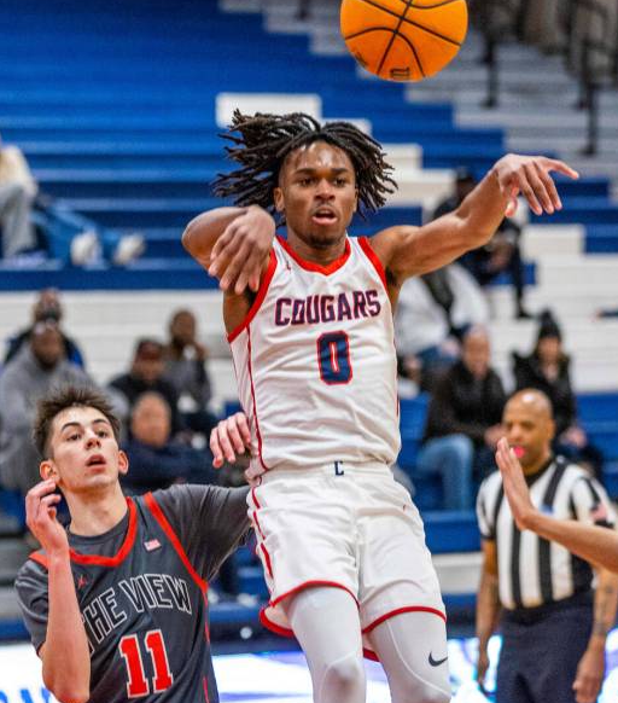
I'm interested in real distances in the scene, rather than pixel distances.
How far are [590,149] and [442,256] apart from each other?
18.2 metres

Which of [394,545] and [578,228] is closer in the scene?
[394,545]

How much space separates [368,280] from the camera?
7.77m

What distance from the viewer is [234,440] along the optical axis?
7461 mm

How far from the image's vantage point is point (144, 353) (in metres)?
15.5

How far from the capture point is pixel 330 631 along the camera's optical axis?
23.0 feet

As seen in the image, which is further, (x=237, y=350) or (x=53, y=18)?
(x=53, y=18)

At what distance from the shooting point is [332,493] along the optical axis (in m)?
7.41

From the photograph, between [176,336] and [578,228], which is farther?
[578,228]

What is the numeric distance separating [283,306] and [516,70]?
826 inches

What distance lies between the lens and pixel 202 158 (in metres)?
23.3

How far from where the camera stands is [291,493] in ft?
24.5

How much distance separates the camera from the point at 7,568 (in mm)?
14748

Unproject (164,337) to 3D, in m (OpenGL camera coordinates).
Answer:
(-1.02, 0.10, -18.55)

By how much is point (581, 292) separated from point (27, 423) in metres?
8.93

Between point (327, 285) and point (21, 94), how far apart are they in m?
17.0

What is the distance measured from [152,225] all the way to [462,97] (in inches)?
266

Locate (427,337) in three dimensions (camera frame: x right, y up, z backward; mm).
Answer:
(818, 95, -18025)

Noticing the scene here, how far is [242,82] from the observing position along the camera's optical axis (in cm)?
2609

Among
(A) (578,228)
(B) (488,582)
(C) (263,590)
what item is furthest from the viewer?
(A) (578,228)

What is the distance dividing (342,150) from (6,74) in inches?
690

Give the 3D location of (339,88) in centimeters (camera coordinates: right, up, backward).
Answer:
(31, 264, -2638)

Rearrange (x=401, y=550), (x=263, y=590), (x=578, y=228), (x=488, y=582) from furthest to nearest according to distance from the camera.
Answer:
(x=578, y=228), (x=263, y=590), (x=488, y=582), (x=401, y=550)
